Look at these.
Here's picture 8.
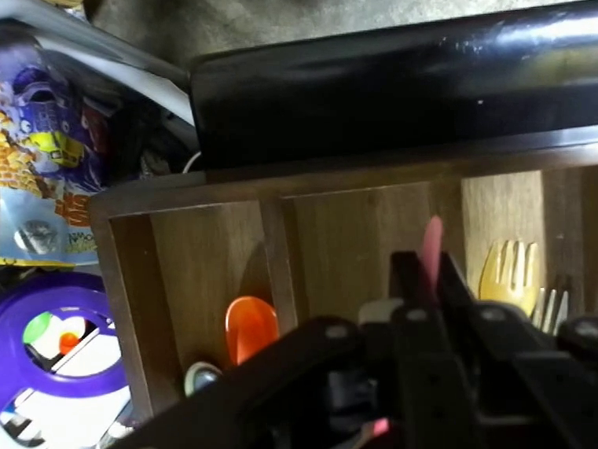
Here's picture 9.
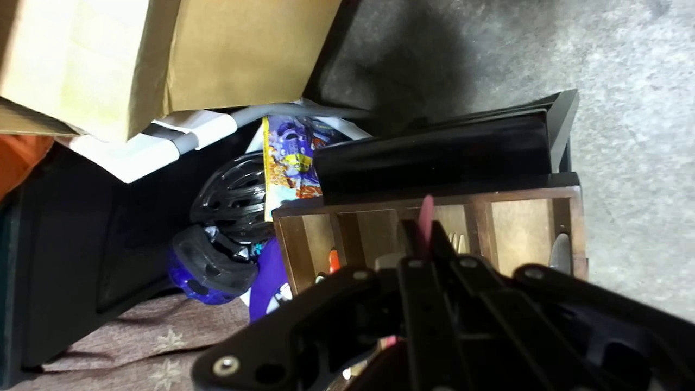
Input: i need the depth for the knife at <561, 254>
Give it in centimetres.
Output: 35.2 centimeters
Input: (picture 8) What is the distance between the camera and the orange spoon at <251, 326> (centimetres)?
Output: 26.9 centimeters
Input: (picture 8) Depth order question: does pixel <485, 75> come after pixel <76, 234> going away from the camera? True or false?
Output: false
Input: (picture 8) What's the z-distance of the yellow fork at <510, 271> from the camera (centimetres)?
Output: 26.2 centimeters
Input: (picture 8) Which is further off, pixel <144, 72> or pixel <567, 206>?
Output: pixel <144, 72>
